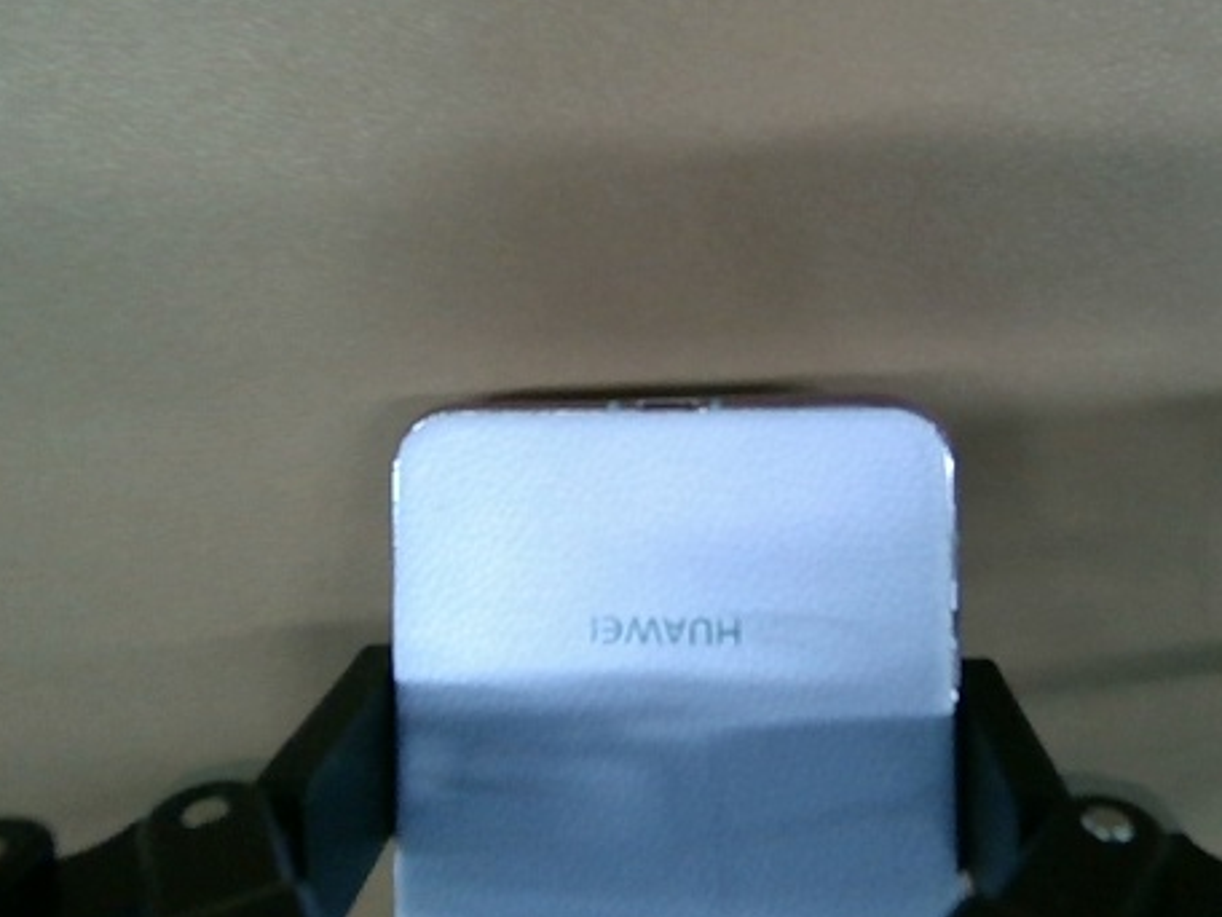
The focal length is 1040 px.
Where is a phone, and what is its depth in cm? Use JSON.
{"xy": [679, 658], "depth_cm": 13.7}
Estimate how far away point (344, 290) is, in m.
0.157
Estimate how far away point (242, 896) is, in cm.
9.5
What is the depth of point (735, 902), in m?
0.135
